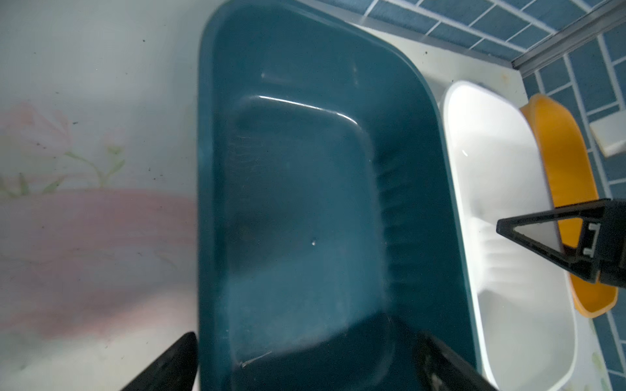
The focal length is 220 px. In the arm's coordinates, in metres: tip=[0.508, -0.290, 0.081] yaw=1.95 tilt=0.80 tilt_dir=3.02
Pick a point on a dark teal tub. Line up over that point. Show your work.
Dark teal tub: at (331, 261)
Going straight down, the gripper lands at: (259, 310)
Error right in the image: about 0.061 m
Error up in the image: about 0.031 m
Image right, in the arm's axes = (cos(yaw), sin(yaw)) = (cos(1.95), sin(1.95)) = (-0.370, 0.929)
Image up, in the arm's axes = (-sin(yaw), cos(yaw)) = (-0.929, -0.370)
Move = error right * image right + error up * image up = 0.061 * (-0.370, 0.929) + 0.031 * (-0.929, -0.370) = (-0.051, 0.045) m
New position = tip + move = (0.508, -0.290) + (-0.051, 0.045) = (0.457, -0.245) m
Distance to move = sqrt((-0.051)^2 + 0.045^2) = 0.068 m
Already lined up (within 0.02 m)? 0.068 >= 0.02, so no
